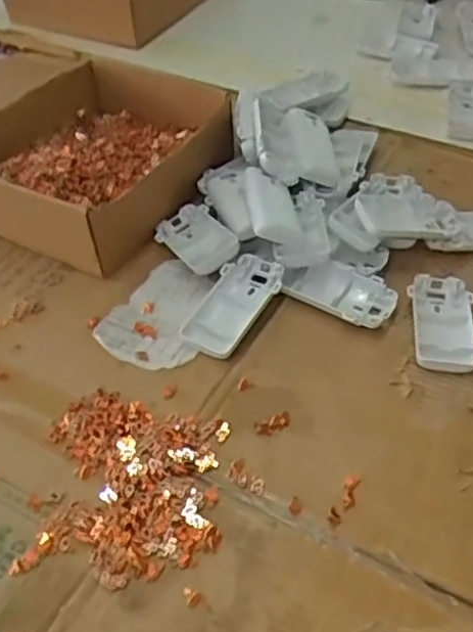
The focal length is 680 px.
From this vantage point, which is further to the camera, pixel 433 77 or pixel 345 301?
pixel 433 77

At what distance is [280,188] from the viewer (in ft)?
1.909

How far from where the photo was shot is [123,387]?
1.612ft

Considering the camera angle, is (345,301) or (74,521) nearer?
(74,521)

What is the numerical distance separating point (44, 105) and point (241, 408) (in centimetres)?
38.2

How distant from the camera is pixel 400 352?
0.506m

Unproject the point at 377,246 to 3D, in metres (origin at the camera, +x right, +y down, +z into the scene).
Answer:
(0.117, -0.056, 0.562)

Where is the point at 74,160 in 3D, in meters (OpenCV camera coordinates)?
(-0.141, -0.134, 0.600)

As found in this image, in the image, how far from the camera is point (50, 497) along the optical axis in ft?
1.398

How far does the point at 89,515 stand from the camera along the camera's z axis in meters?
0.415

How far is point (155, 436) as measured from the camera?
0.454 meters

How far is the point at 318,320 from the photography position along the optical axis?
0.528 metres

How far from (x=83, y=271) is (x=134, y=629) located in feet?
0.989

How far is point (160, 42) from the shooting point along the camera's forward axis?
0.842m

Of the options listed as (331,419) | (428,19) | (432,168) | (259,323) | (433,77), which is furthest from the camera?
(428,19)

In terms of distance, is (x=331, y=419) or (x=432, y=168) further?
(x=432, y=168)

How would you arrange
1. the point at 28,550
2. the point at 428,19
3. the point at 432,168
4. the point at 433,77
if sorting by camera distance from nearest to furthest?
the point at 28,550 < the point at 432,168 < the point at 433,77 < the point at 428,19

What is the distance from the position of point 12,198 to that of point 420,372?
34.5 cm

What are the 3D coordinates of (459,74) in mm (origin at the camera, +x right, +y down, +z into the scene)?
(246, -265, 758)

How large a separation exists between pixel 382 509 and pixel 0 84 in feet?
2.188

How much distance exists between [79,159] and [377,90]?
13.52 inches

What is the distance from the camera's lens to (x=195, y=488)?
427 millimetres

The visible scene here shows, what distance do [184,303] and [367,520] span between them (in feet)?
0.733
